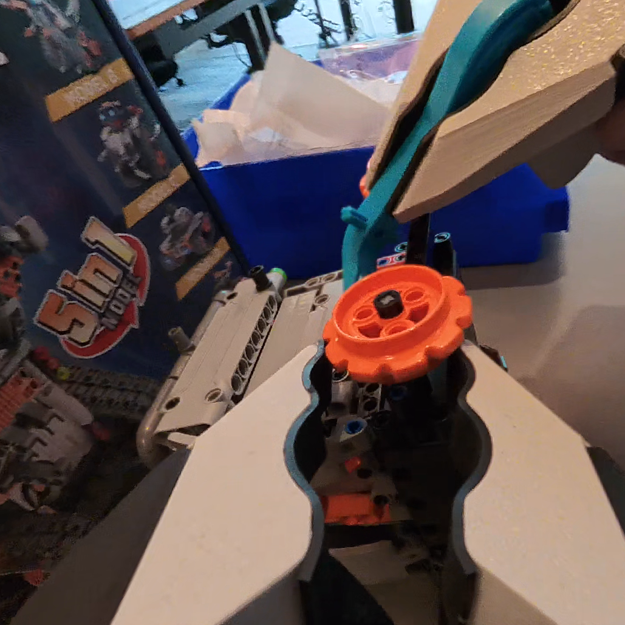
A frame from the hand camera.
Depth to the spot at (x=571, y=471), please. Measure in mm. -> 77 millimetres
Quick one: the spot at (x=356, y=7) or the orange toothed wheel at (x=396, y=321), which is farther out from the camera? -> The spot at (x=356, y=7)
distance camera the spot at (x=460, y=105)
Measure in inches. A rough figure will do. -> 6 inches
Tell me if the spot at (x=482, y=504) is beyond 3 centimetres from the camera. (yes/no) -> Yes
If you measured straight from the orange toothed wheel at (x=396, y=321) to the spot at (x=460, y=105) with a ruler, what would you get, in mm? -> 65 millimetres
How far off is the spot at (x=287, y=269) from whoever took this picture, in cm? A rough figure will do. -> 42 centimetres
